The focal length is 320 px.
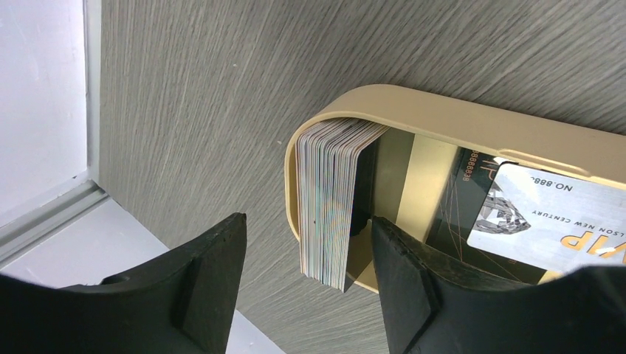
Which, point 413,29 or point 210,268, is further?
point 413,29

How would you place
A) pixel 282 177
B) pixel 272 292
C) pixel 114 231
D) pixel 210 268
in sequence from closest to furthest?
pixel 210 268
pixel 282 177
pixel 272 292
pixel 114 231

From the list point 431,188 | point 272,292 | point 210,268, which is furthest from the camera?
point 272,292

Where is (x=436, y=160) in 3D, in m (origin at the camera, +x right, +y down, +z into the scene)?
(0.060, -0.009, 0.155)

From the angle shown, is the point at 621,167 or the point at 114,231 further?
the point at 114,231

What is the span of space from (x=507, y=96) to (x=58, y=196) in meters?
0.506

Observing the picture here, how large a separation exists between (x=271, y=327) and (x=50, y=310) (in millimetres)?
377

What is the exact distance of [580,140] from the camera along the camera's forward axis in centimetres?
11.0

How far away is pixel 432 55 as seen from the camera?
136mm

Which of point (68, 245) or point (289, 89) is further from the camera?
point (68, 245)

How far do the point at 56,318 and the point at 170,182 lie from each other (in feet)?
0.918

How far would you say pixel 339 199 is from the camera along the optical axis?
126 mm

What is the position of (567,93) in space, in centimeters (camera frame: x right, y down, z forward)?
(9.8, -3.3, 12.1)

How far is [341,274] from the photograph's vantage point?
0.153 m

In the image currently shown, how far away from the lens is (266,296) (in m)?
0.341

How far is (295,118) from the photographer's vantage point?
0.622ft

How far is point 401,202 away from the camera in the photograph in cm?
17.9

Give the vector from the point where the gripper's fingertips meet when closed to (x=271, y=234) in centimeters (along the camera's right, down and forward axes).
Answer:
(-3.3, 2.9, 12.0)

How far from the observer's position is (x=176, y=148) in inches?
10.44

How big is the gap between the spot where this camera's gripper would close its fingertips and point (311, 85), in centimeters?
7.2

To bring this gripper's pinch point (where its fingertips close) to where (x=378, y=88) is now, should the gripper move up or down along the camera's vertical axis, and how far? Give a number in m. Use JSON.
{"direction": "up", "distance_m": 0.058}

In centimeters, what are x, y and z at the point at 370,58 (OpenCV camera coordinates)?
(2.7, -5.6, 14.9)

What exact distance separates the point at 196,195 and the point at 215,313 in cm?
20.9

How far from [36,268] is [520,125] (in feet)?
1.708

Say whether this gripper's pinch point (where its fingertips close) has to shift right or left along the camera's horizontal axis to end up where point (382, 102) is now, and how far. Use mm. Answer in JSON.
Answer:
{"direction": "right", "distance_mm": 31}

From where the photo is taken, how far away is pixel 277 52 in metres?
0.170

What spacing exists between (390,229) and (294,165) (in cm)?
4.9
